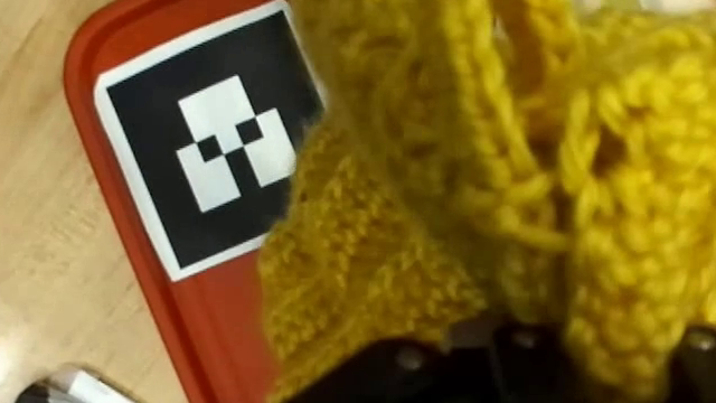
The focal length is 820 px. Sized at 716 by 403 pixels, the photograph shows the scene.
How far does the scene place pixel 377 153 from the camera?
0.152m

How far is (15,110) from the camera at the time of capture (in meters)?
0.375

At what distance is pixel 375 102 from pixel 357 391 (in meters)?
0.057

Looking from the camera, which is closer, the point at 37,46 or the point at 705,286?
the point at 705,286

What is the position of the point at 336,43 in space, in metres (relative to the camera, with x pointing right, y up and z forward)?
(-0.004, 0.030, 0.157)

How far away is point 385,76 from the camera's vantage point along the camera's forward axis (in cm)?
14.7

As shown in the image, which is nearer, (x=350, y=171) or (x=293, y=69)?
(x=350, y=171)

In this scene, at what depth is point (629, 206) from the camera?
0.411ft

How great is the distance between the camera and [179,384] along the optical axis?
36.6cm

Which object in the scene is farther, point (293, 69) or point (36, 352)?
point (36, 352)

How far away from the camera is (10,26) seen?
14.74 inches

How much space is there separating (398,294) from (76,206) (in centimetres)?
24.9

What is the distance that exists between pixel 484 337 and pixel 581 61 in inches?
1.95

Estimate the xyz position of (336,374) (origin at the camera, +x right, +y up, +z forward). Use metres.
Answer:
(-0.003, -0.025, 0.118)

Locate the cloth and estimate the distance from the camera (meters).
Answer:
[622, 202], 0.125 meters

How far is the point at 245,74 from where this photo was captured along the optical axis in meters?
0.355

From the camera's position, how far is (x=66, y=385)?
0.372 m

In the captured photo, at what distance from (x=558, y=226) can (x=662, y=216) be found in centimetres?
1.6
